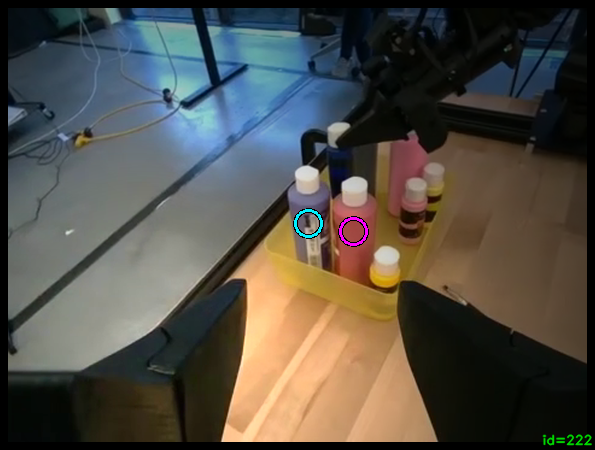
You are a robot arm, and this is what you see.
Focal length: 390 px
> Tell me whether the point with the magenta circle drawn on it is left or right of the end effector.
Right
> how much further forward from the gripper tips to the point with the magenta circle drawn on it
0.308m
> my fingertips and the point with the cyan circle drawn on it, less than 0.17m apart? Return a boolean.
False
